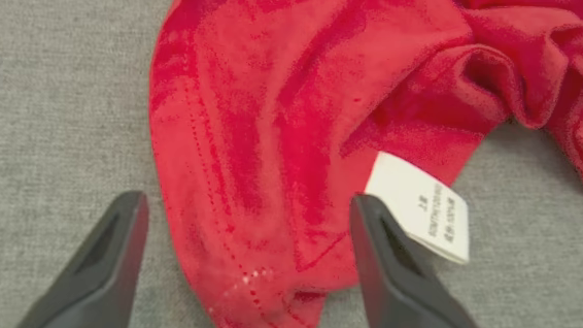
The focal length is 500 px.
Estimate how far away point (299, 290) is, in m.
0.121
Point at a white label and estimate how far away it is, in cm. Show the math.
Pixel: (427, 209)
Opposite edges: (370, 175), (469, 237)
Apparent span = √((469 − 370)² + (237 − 175)²) = 117 px
Actual span ≈ 3.2 cm
Depth = focal length × actual span / apparent span = 500 × 3.2 / 117 = 13.7 cm
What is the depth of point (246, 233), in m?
0.121
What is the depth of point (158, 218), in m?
0.139
